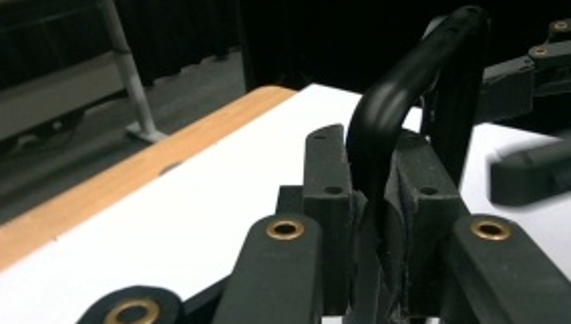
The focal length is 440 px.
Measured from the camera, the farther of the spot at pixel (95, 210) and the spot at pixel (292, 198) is the spot at pixel (95, 210).
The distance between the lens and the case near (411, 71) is 10.7 centimetres.
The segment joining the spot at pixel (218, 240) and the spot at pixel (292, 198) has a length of 31.3 centimetres.
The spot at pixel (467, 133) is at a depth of 13.9 centimetres.
